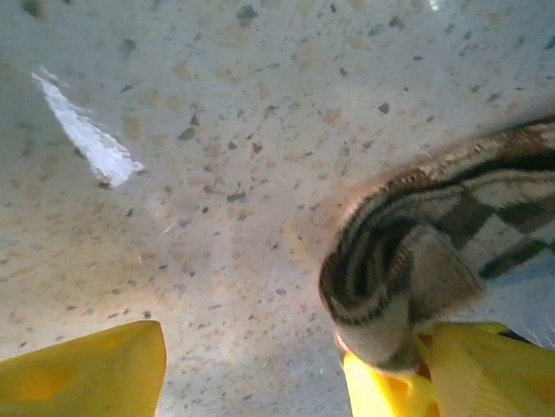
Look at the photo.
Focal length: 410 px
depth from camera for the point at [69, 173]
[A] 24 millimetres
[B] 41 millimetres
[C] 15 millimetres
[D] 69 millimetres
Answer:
D
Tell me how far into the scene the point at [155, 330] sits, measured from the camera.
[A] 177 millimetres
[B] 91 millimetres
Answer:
B
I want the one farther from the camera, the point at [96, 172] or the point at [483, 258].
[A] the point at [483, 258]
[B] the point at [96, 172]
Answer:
A
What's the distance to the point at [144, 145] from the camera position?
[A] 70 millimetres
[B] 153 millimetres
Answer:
A
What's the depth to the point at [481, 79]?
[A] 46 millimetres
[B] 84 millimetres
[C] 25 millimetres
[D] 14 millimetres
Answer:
B
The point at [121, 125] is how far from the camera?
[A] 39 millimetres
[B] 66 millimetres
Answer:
B
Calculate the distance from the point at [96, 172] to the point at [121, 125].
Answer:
11 millimetres
